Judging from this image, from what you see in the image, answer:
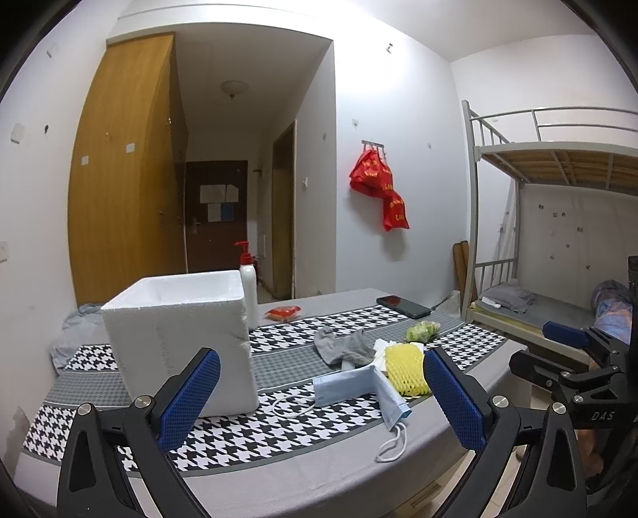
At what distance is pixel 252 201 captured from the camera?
3.843 metres

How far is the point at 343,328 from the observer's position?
1.839ft

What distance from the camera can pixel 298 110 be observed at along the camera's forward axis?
6.722 feet

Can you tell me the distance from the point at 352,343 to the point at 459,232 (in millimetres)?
2369

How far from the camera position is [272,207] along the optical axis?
116.09 inches

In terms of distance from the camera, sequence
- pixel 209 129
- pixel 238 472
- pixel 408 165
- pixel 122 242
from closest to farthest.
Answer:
1. pixel 238 472
2. pixel 122 242
3. pixel 408 165
4. pixel 209 129

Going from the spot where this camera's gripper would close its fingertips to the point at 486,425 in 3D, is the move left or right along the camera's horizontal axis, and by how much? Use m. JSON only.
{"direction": "right", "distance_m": 0.054}

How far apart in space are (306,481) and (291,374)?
0.668 feet

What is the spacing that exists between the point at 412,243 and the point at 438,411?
1.835 metres

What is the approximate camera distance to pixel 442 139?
1.922m

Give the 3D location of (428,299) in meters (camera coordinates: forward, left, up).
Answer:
(2.171, -1.023, -0.207)

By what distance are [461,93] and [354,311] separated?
2932 mm

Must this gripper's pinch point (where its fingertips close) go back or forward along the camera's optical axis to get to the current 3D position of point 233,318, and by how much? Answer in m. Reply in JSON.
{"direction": "forward", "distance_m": 0.119}

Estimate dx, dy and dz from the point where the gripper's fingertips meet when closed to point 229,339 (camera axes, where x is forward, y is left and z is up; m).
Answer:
(0.122, 0.100, -0.034)

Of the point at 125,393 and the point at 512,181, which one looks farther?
the point at 512,181

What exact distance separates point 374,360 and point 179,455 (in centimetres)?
33.2

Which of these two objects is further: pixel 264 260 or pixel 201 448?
pixel 264 260

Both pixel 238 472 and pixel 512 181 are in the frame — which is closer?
pixel 238 472

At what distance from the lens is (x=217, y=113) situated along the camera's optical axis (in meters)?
2.641

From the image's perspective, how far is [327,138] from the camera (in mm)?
1593

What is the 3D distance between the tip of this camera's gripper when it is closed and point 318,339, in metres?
0.347

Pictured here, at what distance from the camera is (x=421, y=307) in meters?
0.643

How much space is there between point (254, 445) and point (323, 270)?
1650 millimetres

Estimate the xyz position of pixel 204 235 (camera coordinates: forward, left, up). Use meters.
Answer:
(3.616, 1.876, 0.678)

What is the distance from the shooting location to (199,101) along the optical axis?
2.169 metres

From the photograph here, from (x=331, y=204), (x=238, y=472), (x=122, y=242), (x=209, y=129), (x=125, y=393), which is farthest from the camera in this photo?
(x=209, y=129)

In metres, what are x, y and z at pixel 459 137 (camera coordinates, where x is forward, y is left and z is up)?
(2.040, -1.512, 1.521)
